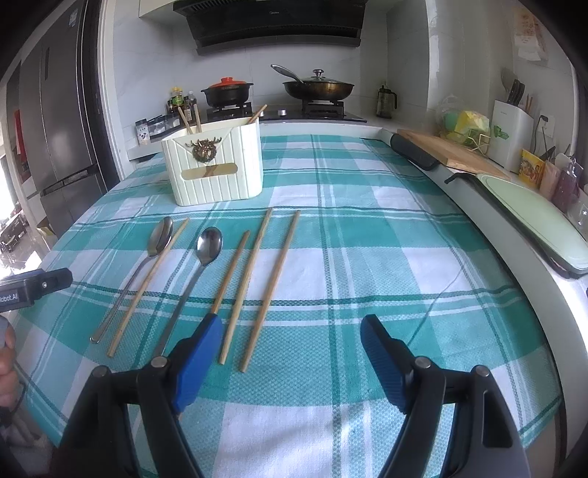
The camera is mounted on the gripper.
If I'm looking through this camera, how far away is the spot at pixel (144,333)? Round it.
about 18 centimetres

distance camera the spot at pixel (153,216)
Round it.
about 35 centimetres

Estimate depth: the spot at pixel (189,434). Round it.
about 11 centimetres

